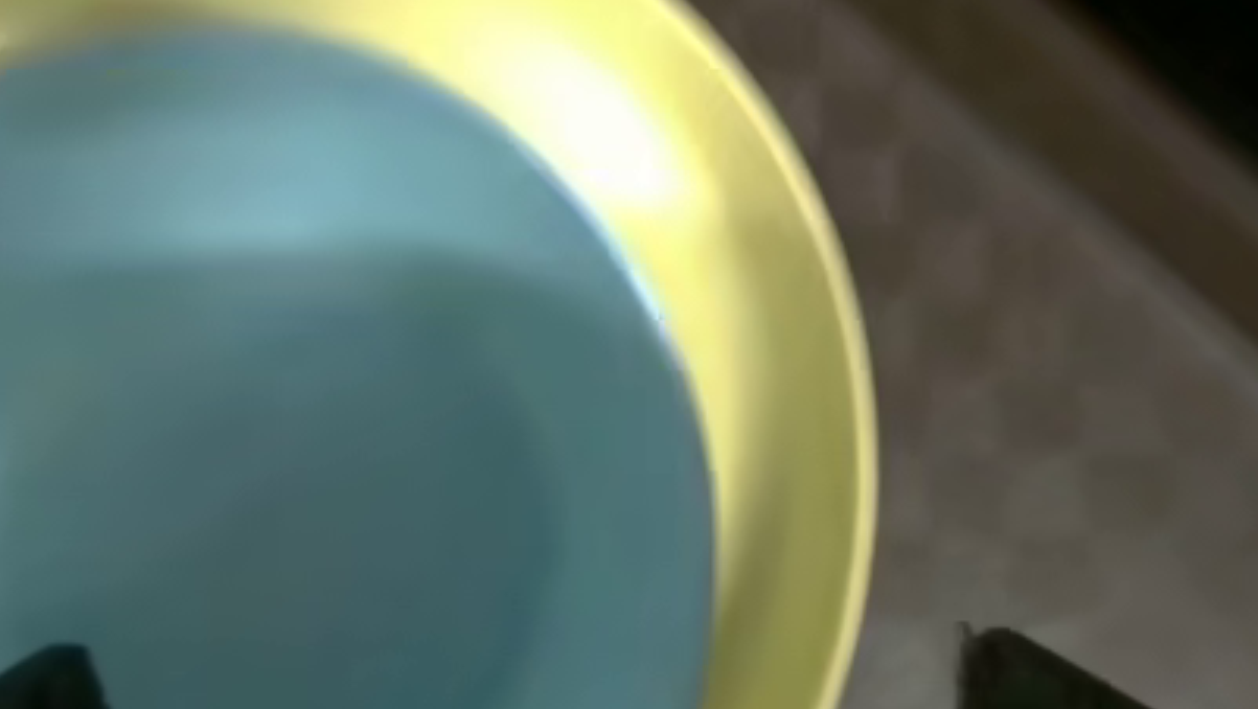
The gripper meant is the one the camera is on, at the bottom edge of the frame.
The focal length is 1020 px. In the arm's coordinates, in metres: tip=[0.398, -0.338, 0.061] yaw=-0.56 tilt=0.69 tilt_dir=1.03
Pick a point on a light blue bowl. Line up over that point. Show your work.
Light blue bowl: at (164, 428)
Going straight down, the gripper lands at: (516, 648)
Error right in the picture ≈ -0.057 m
Error up in the picture ≈ 0.034 m
Picture right, in the arm's axes = (cos(yaw), sin(yaw)) = (cos(-0.56), sin(-0.56)) = (0.847, -0.531)
Picture up, in the arm's axes = (-sin(yaw), cos(yaw)) = (0.531, 0.847)
Move = error right * picture right + error up * picture up = -0.057 * (0.847, -0.531) + 0.034 * (0.531, 0.847) = (-0.030, 0.059) m
New position = tip + move = (0.398, -0.338) + (-0.030, 0.059) = (0.368, -0.279) m
Distance to move = sqrt((-0.030)^2 + 0.059^2) = 0.066 m
Lined up before moving (within 0.02 m)? 0.066 >= 0.02, so no
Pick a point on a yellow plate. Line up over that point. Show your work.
Yellow plate: at (776, 208)
Going straight down, the gripper lands at: (516, 648)
Error right in the picture ≈ 0.039 m
Error up in the picture ≈ 0.064 m
Picture right, in the arm's axes = (cos(yaw), sin(yaw)) = (cos(-0.56), sin(-0.56)) = (0.847, -0.531)
Picture up, in the arm's axes = (-sin(yaw), cos(yaw)) = (0.531, 0.847)
Move = error right * picture right + error up * picture up = 0.039 * (0.847, -0.531) + 0.064 * (0.531, 0.847) = (0.067, 0.033) m
New position = tip + move = (0.398, -0.338) + (0.067, 0.033) = (0.465, -0.305) m
Distance to move = sqrt(0.067^2 + 0.033^2) = 0.075 m
Lined up before moving (within 0.02 m)? 0.075 >= 0.02, so no
